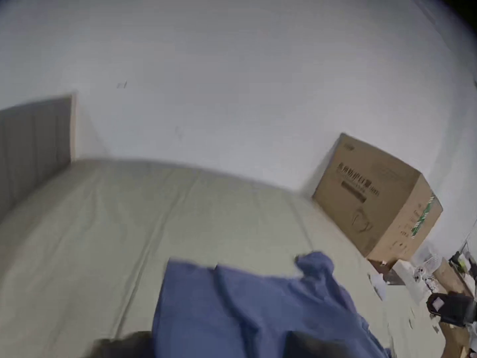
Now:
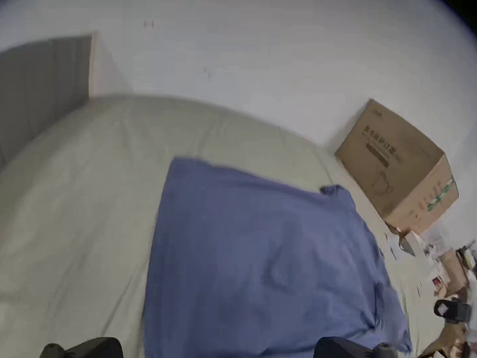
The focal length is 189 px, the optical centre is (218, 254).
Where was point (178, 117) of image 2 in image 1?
[148, 188]
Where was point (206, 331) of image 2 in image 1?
out of view
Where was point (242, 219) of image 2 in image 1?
[197, 303]
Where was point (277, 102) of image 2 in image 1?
[247, 156]
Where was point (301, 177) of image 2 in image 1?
[270, 238]
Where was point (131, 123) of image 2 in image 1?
[102, 198]
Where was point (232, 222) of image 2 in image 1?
[187, 309]
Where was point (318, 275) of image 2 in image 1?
[280, 350]
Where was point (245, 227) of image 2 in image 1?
[200, 312]
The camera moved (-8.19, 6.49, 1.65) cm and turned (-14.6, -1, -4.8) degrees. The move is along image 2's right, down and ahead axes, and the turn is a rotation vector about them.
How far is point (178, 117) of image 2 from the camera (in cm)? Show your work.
Match in image 1: (148, 188)
Lens distortion: too large to triangulate
Depth by eye ≈ 56.6 cm
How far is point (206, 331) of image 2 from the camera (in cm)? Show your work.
Match in image 1: out of view, so can't triangulate
Depth by eye ≈ 21.9 cm
